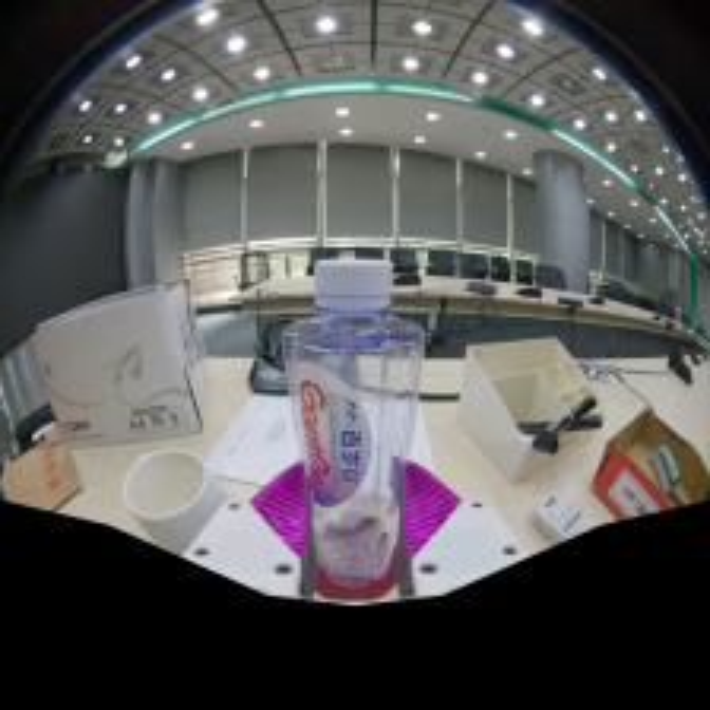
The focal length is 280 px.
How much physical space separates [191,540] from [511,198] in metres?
6.868

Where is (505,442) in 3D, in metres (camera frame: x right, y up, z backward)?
(0.180, -0.107, -0.287)

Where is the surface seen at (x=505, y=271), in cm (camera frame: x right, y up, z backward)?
(315.9, 175.1, -508.4)

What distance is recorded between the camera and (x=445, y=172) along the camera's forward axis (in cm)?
445.5

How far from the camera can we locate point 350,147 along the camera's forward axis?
4057mm

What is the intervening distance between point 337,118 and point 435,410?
170.31 inches

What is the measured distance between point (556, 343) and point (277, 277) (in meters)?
4.872

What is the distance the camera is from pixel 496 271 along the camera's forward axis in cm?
504.0

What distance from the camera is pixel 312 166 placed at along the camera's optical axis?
160.89 inches

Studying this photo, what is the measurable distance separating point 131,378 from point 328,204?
495.7 centimetres

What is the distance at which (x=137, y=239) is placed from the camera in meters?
2.930

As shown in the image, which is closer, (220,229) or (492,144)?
(492,144)

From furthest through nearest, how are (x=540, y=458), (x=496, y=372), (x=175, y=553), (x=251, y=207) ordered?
1. (x=251, y=207)
2. (x=496, y=372)
3. (x=540, y=458)
4. (x=175, y=553)

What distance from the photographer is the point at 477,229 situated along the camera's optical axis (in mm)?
4984

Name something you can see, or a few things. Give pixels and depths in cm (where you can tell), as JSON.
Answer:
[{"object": "white cup", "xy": [166, 486], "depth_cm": 19.0}, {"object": "white table", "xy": [445, 404], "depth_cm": 45.4}, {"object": "open white carton", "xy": [524, 400], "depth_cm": 36.0}, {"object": "white box", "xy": [122, 366], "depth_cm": 27.3}, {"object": "clear plastic water bottle", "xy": [353, 397]}, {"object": "orange packet", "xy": [629, 489]}]

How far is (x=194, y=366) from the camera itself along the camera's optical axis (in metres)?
0.418

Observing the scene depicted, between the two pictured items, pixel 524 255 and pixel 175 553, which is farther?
pixel 524 255

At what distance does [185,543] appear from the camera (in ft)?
0.443
